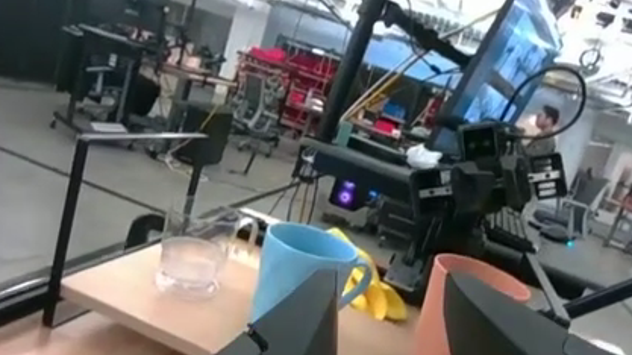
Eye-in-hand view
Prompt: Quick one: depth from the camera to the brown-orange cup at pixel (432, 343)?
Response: Estimated at 0.438 m.

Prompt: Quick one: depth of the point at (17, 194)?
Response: Estimated at 2.998 m.

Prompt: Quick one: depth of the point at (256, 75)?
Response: Estimated at 5.056 m.

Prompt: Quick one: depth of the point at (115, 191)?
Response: Estimated at 3.363 m.

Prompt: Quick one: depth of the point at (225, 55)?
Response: Estimated at 5.265 m.

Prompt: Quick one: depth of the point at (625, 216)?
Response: Estimated at 4.244 m.

